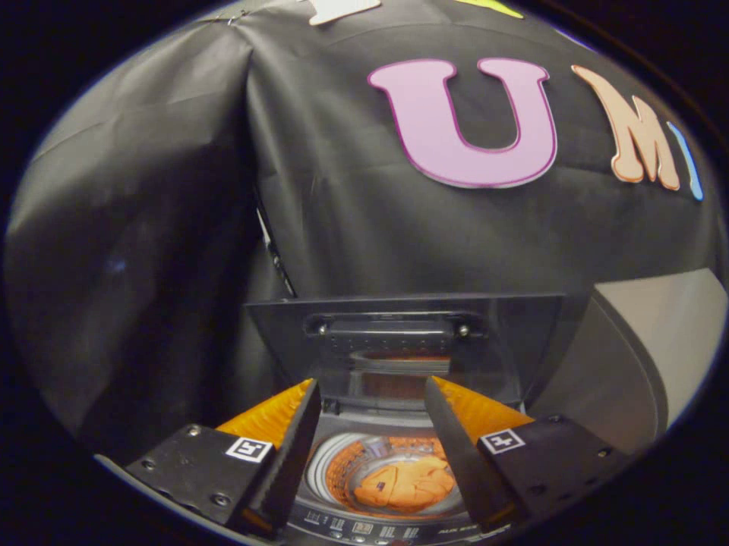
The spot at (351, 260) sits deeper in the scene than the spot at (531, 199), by 148 mm.
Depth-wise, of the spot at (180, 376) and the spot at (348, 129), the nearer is the spot at (180, 376).
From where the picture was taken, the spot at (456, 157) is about 334 mm away.
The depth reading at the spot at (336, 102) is 343 mm.
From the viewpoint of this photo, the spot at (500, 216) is 354 mm away.
